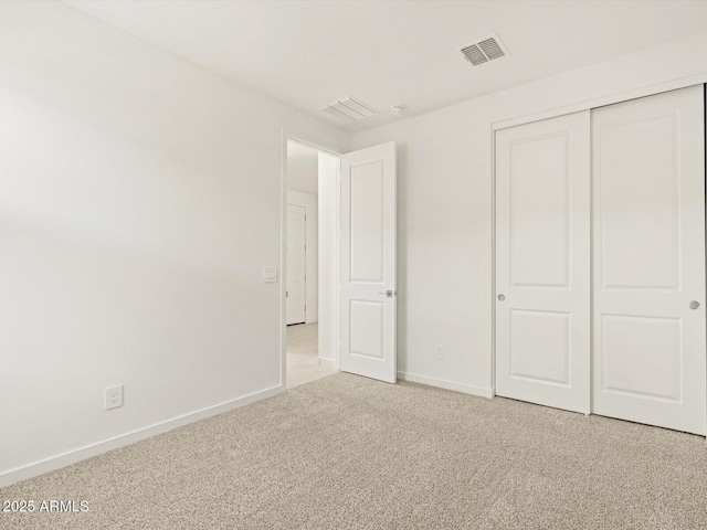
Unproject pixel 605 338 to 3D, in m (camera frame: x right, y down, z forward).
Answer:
(1.83, 0.53, 2.77)

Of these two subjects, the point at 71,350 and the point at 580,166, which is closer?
the point at 71,350

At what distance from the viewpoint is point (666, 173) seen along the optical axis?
2.55m

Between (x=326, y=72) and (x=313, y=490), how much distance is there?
2.74 m

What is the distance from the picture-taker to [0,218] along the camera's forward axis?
1896mm

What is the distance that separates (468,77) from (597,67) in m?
0.89

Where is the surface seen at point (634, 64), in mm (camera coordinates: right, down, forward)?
(1926, -1374, 2613)

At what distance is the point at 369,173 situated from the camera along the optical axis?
3826mm

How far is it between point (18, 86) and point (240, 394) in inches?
92.9

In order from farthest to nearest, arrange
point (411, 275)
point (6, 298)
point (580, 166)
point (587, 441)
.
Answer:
point (411, 275), point (580, 166), point (587, 441), point (6, 298)

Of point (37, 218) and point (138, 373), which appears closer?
point (37, 218)

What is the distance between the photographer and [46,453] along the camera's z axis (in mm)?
2039

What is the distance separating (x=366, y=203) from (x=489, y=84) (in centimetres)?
150

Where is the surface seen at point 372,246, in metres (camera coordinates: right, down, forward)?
(0.19, -0.18, 3.79)

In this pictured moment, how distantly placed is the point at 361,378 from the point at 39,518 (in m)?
2.58

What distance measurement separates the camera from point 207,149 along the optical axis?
110 inches

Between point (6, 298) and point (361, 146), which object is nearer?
point (6, 298)

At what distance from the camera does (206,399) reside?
278 cm

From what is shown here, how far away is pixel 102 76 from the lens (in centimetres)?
226

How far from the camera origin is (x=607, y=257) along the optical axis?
2756 mm

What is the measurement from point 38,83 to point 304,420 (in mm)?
2556

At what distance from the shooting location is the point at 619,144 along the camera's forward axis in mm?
2725

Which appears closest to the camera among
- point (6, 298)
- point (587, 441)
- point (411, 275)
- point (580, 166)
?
point (6, 298)
